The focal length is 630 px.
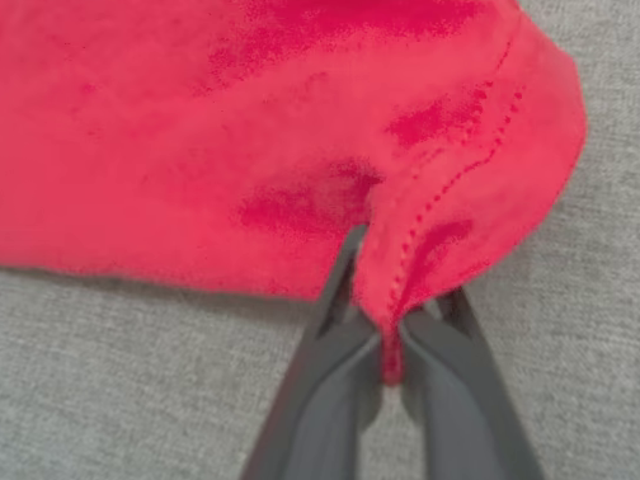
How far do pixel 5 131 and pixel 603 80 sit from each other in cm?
16.6

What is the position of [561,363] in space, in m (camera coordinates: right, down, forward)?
(0.048, 0.025, 0.124)

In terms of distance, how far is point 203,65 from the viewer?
0.540ft

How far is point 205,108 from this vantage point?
0.160 meters

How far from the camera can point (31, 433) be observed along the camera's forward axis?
0.509 feet

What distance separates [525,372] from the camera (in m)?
0.125

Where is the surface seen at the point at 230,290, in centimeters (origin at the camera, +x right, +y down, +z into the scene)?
(-2.0, 1.1, 14.8)

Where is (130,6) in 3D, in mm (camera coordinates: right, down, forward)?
(-53, -65, 173)

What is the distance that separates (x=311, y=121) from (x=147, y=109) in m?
0.058

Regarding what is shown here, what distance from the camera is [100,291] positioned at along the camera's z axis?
0.534 feet

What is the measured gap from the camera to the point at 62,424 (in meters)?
0.153

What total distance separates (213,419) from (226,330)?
1.9cm

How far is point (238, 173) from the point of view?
15.0cm

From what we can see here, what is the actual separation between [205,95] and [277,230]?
1.75 inches

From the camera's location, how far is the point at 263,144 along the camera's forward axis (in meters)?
0.146

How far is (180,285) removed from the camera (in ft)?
0.509

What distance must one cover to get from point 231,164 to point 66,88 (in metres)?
0.067
